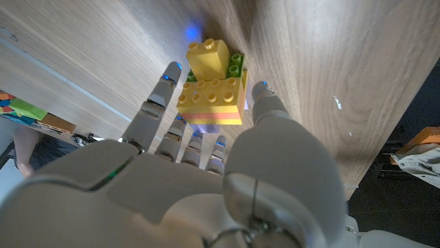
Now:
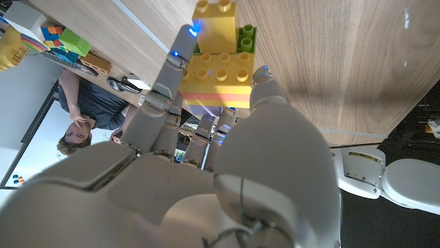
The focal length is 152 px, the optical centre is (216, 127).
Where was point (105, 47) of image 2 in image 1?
[61, 114]
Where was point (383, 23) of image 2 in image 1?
[320, 105]
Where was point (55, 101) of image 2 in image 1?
[9, 159]
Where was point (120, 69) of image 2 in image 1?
[85, 128]
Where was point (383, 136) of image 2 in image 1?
[353, 186]
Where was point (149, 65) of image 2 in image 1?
[111, 129]
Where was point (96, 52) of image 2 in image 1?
[57, 114]
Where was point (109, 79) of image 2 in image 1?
[74, 136]
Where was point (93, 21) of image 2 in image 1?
[44, 93]
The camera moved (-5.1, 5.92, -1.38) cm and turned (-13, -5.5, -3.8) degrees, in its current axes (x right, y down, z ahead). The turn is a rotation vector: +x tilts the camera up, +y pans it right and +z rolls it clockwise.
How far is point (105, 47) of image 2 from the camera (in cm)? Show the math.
Same point in image 1: (61, 114)
Lens distortion: small, but non-square pixels can throw off triangulation
Depth by eye ≈ 45.4 cm
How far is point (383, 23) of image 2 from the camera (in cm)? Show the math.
Same point in image 1: (320, 105)
Lens distortion: small, but non-square pixels can throw off triangulation
Depth by eye ≈ 19.1 cm
